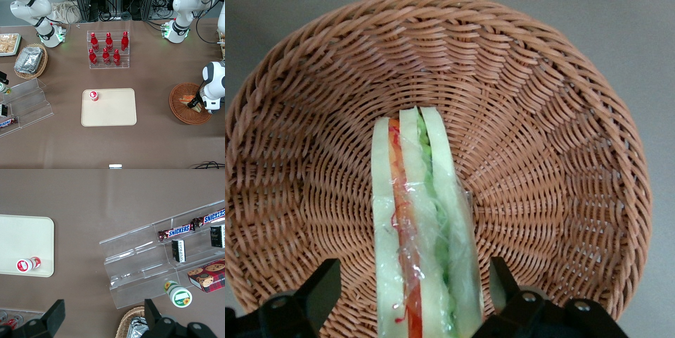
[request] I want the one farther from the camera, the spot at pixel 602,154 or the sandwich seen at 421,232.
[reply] the spot at pixel 602,154
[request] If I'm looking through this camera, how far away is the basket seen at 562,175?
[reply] about 212 millimetres
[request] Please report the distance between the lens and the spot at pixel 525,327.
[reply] about 89 millimetres
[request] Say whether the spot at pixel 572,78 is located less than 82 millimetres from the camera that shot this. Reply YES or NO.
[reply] NO
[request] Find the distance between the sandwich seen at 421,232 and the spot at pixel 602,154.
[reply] about 127 millimetres
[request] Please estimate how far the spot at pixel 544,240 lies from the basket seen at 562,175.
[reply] about 55 millimetres
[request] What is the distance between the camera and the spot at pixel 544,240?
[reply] about 222 millimetres
